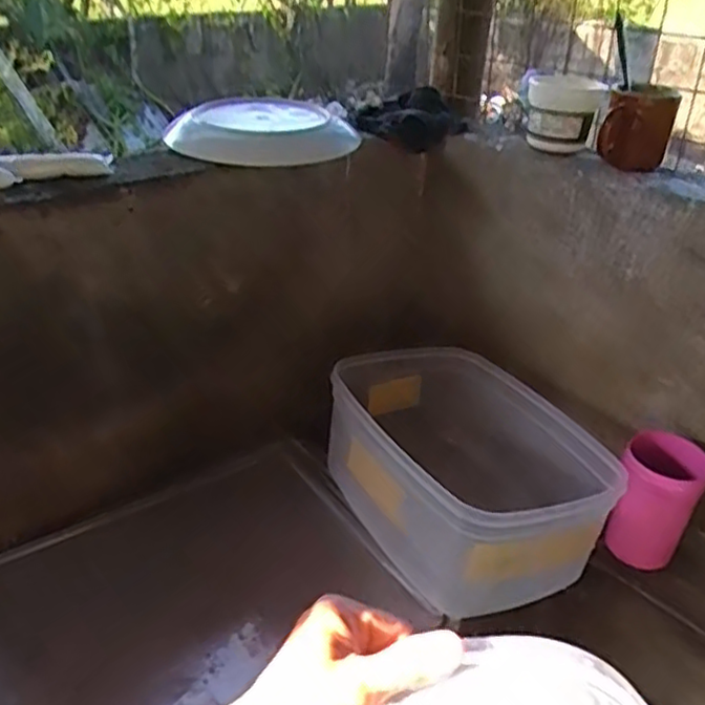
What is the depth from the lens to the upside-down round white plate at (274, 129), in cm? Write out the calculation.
Edges: (163, 134), (359, 134)
Physical size parallel to the image plane ≈ 24.5 cm
Size in the image = 359 - 163 = 196 px
Focal length ≈ 710 px
Depth = focal length * physical size / size in the image = 710 * 24.5 / 196 = 88.8 cm
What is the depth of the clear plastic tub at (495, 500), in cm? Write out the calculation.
Edges: (330, 476), (628, 476)
Physical size parallel to the image plane ≈ 34.8 cm
Size in the image = 628 - 330 = 298 px
Depth = focal length * physical size / size in the image = 710 * 34.8 / 298 = 82.9 cm
